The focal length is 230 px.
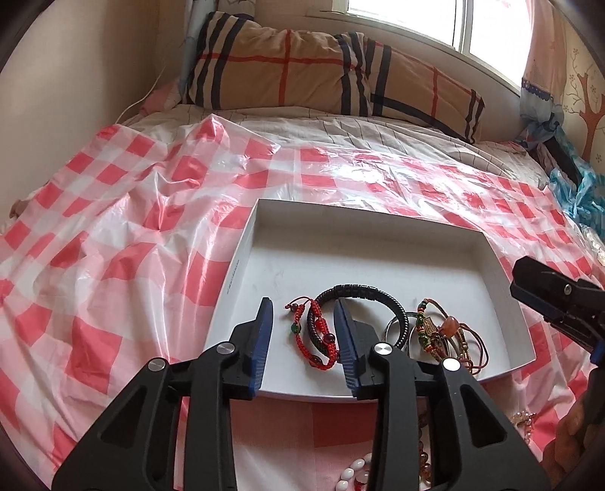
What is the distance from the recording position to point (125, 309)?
0.152 metres

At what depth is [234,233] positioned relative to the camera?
257mm

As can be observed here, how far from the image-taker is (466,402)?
1.92 inches

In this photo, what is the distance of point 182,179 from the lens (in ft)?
1.077

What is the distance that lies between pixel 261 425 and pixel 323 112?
0.770 m

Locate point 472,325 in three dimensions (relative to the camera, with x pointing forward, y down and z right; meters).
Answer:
(0.181, 0.081, 0.175)

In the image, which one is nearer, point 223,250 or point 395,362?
point 395,362

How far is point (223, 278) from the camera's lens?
206 millimetres

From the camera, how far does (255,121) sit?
589 millimetres

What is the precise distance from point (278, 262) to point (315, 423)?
0.148 metres

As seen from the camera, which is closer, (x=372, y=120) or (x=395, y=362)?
(x=395, y=362)

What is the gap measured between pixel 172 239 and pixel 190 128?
0.434 meters

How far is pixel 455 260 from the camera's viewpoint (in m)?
0.244

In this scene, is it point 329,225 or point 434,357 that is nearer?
point 434,357

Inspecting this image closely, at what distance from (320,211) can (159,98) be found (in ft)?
2.504

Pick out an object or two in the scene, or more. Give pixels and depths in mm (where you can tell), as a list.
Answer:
- black braided bracelet (359, 292)
- plaid pillow (321, 64): 577 mm
- orange stone (449, 324): 163 mm
- shallow white tray (362, 223): 246 mm
- green bead (296, 328): 170 mm

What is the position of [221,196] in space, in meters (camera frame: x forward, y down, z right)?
(0.303, -0.068, -0.110)

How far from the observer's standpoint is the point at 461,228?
0.239 meters
